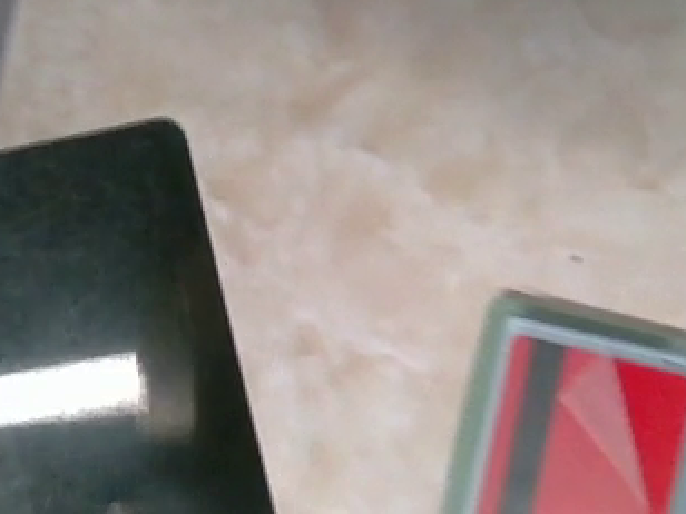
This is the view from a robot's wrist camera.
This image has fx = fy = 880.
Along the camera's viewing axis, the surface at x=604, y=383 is 234 millimetres out.
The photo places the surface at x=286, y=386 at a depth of 340 millimetres.
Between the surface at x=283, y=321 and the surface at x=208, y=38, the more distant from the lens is the surface at x=208, y=38.
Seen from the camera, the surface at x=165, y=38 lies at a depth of 438 millimetres.
